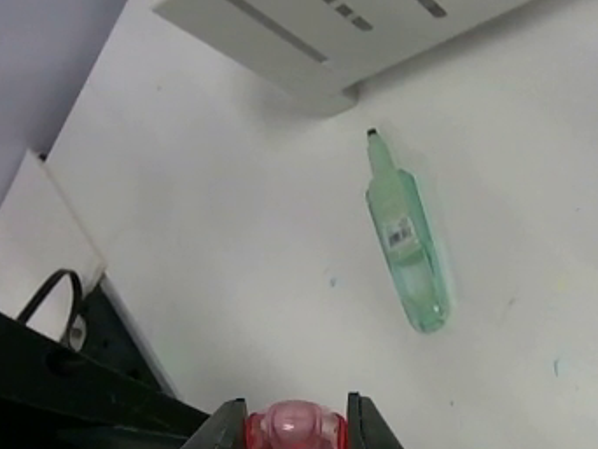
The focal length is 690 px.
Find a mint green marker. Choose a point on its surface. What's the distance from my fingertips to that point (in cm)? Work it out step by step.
Where the fingertips would meet: at (299, 415), depth ≈ 14.9 cm
Mint green marker: at (392, 194), depth ≈ 34.9 cm
Forward = object depth - fingertip depth = 34.9 - 14.9 = 20.0 cm
Right of the fingertips ≈ 4.0 cm
Down from the fingertips ≈ -8.6 cm
Total distance = √(forward² + right² + down²) = √(20.0² + 4.0² + (-8.6)²) = 22.1 cm
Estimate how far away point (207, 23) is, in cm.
30.8
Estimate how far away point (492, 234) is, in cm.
32.4
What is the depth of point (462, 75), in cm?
34.6
